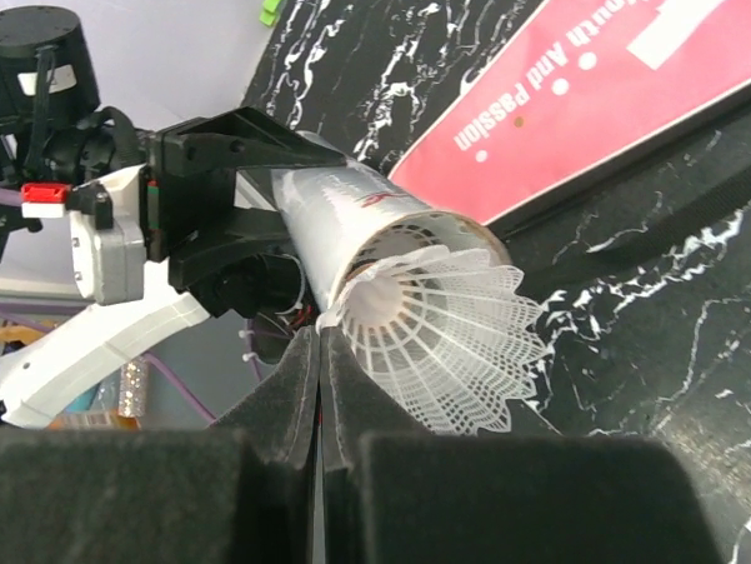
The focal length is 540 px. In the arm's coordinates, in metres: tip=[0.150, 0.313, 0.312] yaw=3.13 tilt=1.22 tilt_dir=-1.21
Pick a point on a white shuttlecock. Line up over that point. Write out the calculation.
White shuttlecock: pixel (430, 314)
Going straight down, the gripper lands at: (463, 351)
Error right in the image ≈ -0.009 m
Error up in the image ≈ 0.014 m
Image right, in the arm's axes = (cos(yaw), sin(yaw)) = (cos(3.13), sin(3.13)) = (-1.000, 0.012)
Image up, in the arm's axes = (-sin(yaw), cos(yaw)) = (-0.012, -1.000)
Move = error right × image right + error up × image up = -0.009 × (-1.000, 0.012) + 0.014 × (-0.012, -1.000) = (0.009, -0.014) m
Target = tip + move = (0.150, 0.313) + (0.009, -0.014) = (0.159, 0.299) m
Distance to move = √(0.009² + (-0.014)²) = 0.017 m
Lined up before the move (within 0.02 m)? 0.017 < 0.02, so yes
